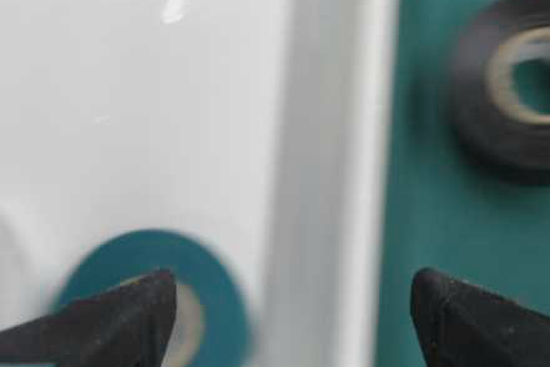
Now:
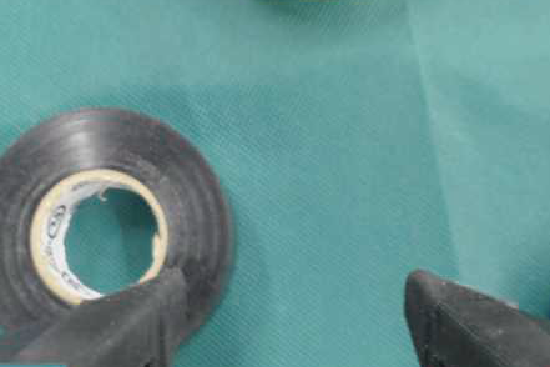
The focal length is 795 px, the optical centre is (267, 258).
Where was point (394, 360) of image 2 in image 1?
out of view
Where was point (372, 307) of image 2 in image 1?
out of view
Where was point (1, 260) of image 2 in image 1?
[463, 79]
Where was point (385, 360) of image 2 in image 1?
out of view
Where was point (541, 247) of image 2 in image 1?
out of view
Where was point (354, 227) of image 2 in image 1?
out of view
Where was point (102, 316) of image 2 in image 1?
on the gripper
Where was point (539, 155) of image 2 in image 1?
out of view
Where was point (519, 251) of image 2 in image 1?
out of view
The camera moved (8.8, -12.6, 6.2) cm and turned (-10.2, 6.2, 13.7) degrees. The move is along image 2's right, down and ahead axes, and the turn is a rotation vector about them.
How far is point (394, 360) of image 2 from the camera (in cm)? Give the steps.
Match in image 1: out of view, so can't triangulate
Estimated depth ~ 22.3 cm
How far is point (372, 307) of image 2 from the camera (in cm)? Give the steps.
Match in image 1: out of view, so can't triangulate
Estimated depth ~ 22.4 cm
